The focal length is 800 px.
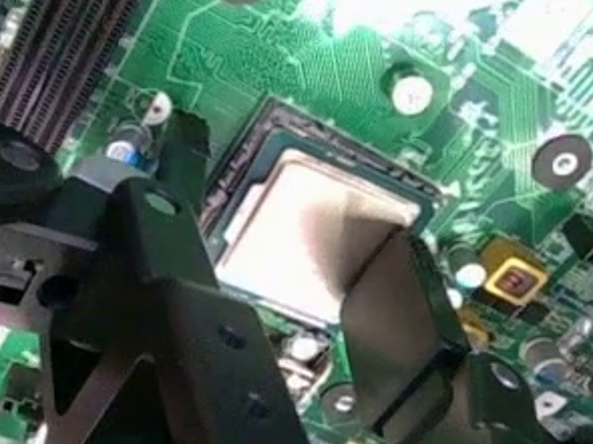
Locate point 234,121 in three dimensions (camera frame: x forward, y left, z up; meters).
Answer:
(0.152, 0.012, 0.019)

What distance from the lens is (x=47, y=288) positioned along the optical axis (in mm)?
108

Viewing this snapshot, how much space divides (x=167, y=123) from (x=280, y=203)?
27mm

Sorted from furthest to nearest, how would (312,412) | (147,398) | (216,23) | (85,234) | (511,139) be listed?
(312,412), (511,139), (216,23), (85,234), (147,398)

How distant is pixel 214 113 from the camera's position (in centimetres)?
15.0

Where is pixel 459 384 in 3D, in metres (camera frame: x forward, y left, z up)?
(0.122, -0.024, -0.025)

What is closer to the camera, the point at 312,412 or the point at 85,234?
the point at 85,234

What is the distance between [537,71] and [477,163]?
0.02 metres

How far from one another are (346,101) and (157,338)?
0.08 metres

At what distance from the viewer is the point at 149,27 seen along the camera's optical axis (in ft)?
0.46

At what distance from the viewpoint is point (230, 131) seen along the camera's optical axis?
15.3 centimetres

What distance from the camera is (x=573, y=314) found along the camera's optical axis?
18.9 centimetres

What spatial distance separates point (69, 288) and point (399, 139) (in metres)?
0.07

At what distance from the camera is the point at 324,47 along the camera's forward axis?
146 millimetres

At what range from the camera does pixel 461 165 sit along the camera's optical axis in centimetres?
16.4

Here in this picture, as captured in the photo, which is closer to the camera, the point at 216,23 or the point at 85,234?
the point at 85,234

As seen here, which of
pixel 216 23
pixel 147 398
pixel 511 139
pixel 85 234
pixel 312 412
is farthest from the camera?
pixel 312 412

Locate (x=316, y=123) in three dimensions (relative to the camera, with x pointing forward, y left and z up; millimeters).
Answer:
(152, -3, 18)

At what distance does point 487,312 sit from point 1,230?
12.0 centimetres

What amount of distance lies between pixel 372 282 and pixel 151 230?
66mm

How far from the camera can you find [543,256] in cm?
17.9

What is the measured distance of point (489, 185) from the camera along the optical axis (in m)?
0.17

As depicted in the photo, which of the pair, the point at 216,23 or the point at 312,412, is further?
the point at 312,412
